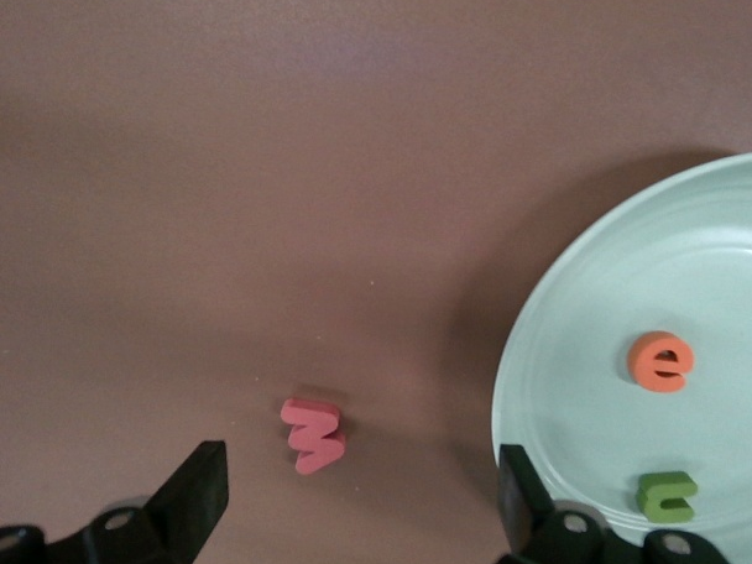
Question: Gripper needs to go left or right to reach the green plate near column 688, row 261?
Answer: Right

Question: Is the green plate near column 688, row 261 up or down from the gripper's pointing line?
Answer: Up

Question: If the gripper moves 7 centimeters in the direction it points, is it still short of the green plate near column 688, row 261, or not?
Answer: No

